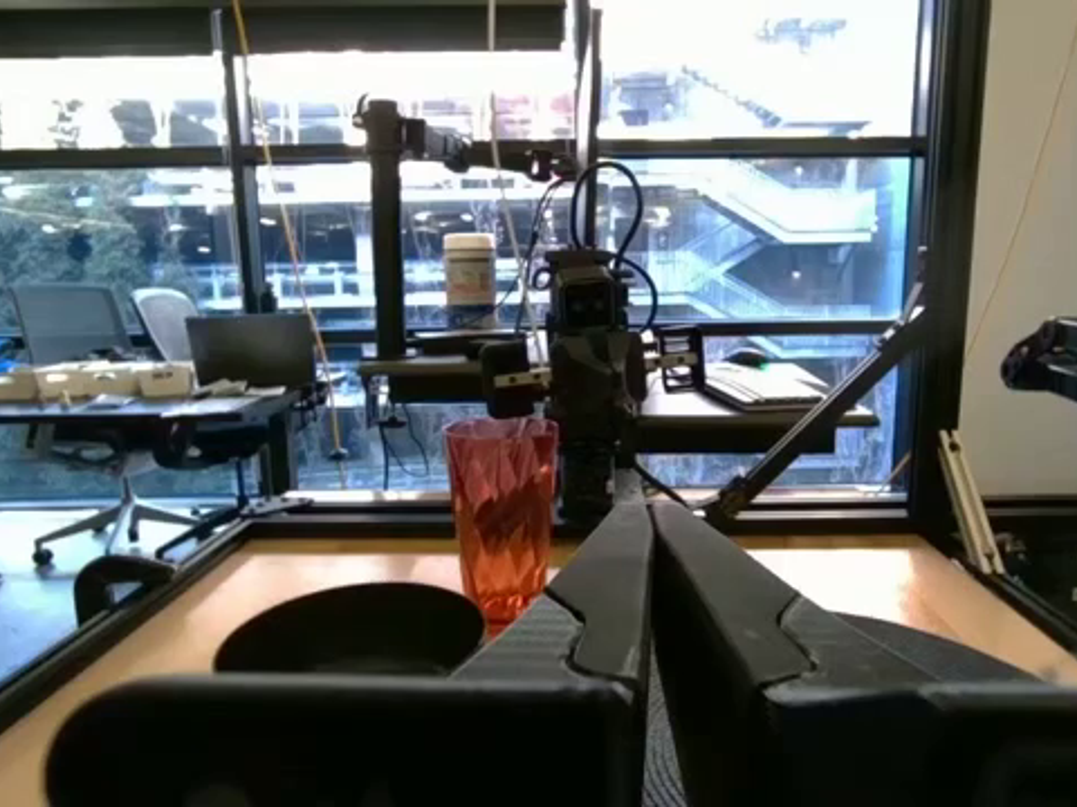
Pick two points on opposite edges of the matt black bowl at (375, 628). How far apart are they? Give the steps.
Real span ≈ 15.3 cm
Opposite edges: (238, 628), (483, 628)
Span in the image = 483 − 238 = 245 px
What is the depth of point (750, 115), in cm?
317.2
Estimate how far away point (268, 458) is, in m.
2.247
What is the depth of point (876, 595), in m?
0.617
